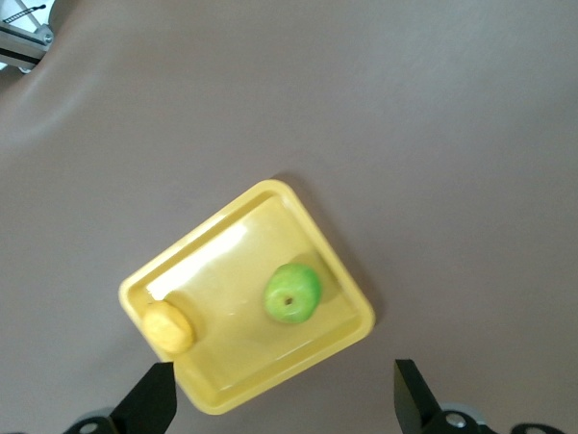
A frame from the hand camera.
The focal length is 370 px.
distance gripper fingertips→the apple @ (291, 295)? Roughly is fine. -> The apple @ (291, 295) is 13 inches away.
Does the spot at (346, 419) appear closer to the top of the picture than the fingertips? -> No.
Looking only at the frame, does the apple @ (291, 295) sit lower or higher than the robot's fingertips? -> In the frame, the apple @ (291, 295) appears higher than the robot's fingertips.
